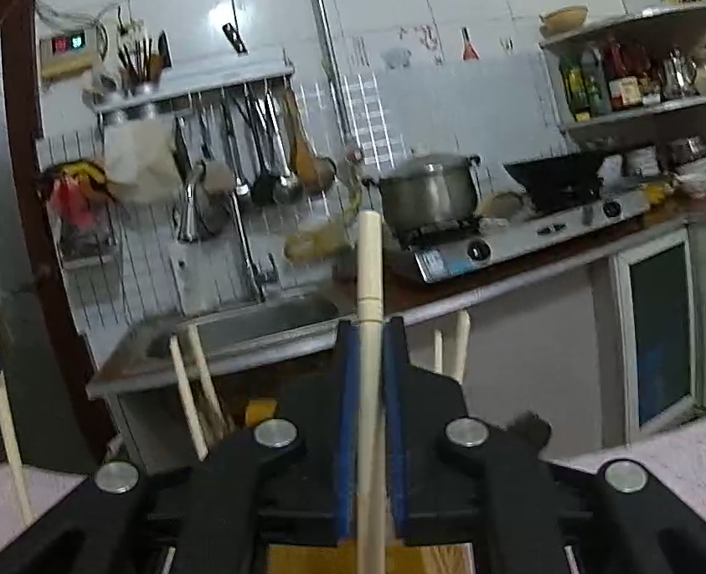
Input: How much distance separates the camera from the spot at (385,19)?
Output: 1.50 meters
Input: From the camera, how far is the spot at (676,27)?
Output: 1.41 meters
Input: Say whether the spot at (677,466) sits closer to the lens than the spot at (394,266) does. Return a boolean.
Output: true
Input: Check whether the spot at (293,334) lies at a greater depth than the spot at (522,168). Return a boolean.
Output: false
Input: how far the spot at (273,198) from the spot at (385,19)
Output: 0.71 meters
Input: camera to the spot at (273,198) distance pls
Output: 1.37 meters
